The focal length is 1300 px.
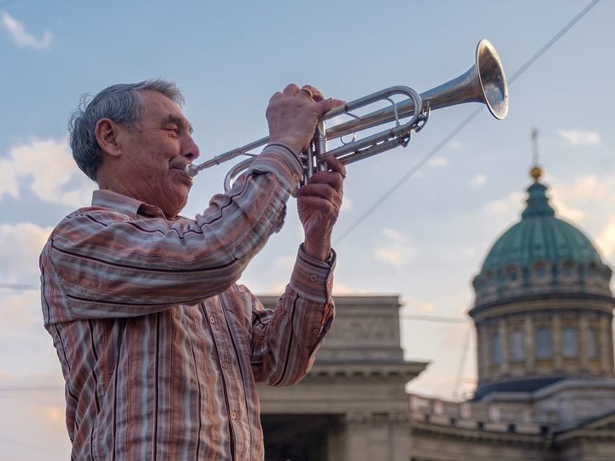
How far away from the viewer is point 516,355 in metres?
69.8

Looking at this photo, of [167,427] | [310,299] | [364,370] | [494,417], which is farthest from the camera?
[494,417]

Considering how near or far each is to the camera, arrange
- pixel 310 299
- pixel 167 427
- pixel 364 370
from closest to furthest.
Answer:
pixel 167 427
pixel 310 299
pixel 364 370

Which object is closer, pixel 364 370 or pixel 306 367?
pixel 306 367

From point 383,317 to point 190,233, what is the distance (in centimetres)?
4119

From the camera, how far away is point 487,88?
15.5ft

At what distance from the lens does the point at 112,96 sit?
362cm

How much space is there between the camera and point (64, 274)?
3.28m

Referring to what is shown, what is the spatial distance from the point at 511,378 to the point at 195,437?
220 feet

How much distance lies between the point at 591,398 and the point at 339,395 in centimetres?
1988

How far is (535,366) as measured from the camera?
68805mm

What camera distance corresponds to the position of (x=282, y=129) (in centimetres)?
348

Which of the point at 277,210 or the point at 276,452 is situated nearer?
the point at 277,210

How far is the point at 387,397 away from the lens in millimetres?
43391

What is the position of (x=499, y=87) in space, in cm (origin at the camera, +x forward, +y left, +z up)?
(485, -72, 53)

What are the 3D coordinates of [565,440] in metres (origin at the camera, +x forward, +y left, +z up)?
(56.72, -11.25, -9.16)

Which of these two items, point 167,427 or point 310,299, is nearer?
point 167,427

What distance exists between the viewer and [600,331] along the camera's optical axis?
6978 centimetres

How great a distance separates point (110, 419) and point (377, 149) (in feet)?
4.77

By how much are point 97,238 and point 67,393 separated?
45cm

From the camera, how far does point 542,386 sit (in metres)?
68.1

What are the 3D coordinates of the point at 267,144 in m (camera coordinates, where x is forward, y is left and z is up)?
(3.45, 0.11, 0.23)

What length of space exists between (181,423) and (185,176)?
0.76m
